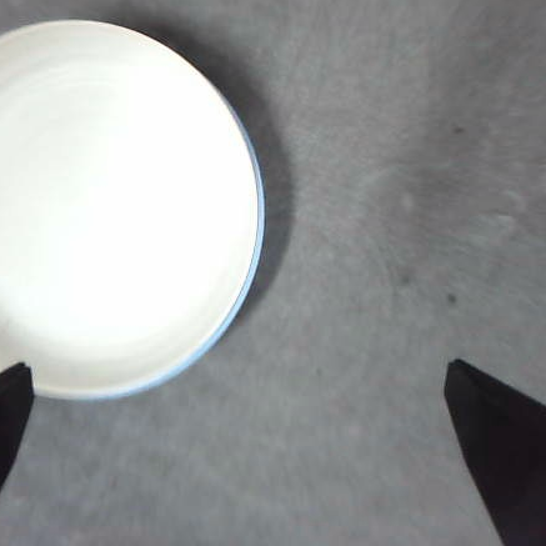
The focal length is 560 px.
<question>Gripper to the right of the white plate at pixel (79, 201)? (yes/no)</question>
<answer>Yes</answer>
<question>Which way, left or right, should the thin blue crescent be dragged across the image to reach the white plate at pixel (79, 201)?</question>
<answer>left</answer>
